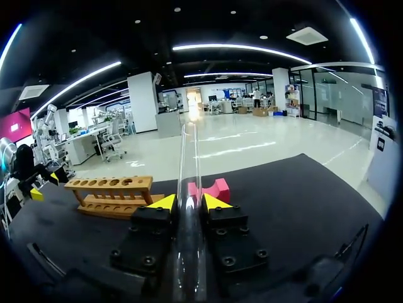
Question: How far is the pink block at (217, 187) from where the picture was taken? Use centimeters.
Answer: 25.1 cm

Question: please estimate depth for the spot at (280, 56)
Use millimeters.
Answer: 3357 mm

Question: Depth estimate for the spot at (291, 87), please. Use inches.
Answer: 169.2 in

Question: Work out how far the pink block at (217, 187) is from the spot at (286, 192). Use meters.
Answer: 0.166 m

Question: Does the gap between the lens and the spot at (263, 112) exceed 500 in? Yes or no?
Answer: No

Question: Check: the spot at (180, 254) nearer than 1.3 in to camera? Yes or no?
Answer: No

